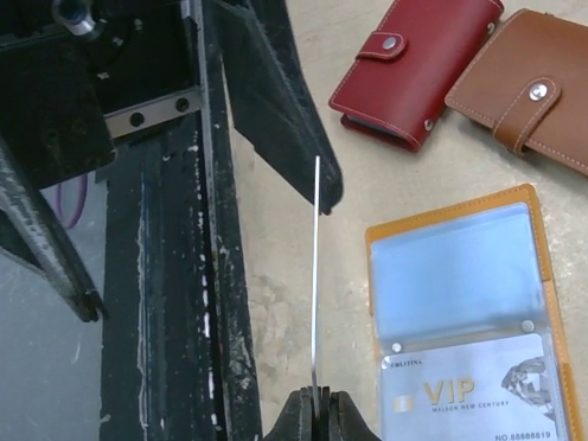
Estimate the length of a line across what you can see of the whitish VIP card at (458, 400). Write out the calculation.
Physical size ≈ 8.8 cm
Edge pixels: (382, 409), (554, 389)
Apparent size = √((554 − 382)² + (409 − 389)²) = 173 px
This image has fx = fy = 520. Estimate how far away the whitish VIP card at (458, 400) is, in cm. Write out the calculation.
Depth = focal length × physical size ÷ apparent size = 520 × 8.8 ÷ 173 = 26.5 cm
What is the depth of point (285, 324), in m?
0.348
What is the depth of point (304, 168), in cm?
17.5
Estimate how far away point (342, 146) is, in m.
0.369
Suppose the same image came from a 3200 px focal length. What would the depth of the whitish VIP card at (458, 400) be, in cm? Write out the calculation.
Depth = focal length × physical size ÷ apparent size = 3200 × 8.8 ÷ 173 = 162.8 cm
